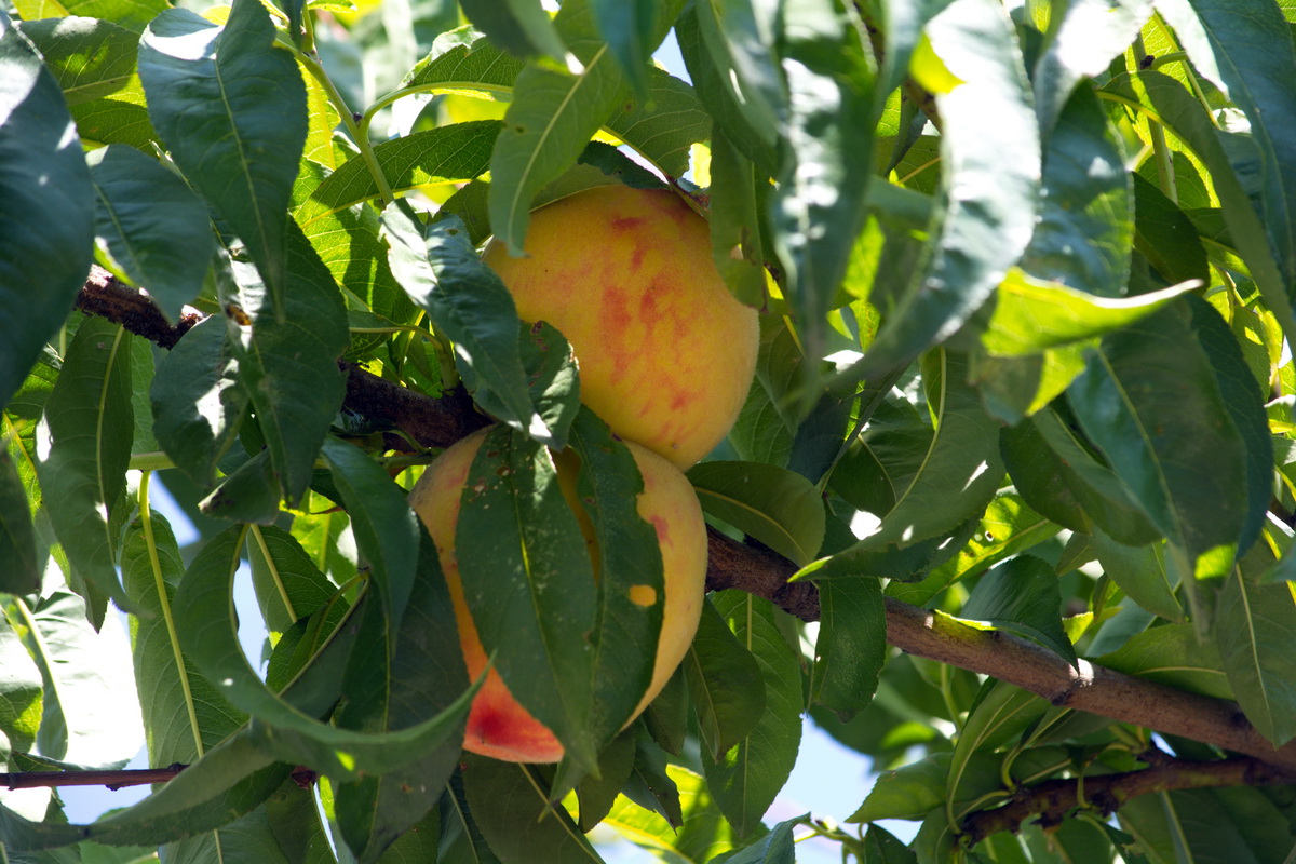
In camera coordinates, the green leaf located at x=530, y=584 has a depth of 403 mm.
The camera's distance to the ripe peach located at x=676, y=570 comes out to 448 mm.
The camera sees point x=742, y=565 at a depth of 503 mm.
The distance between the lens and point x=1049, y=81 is 349 mm.
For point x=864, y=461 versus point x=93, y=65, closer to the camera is point x=93, y=65.
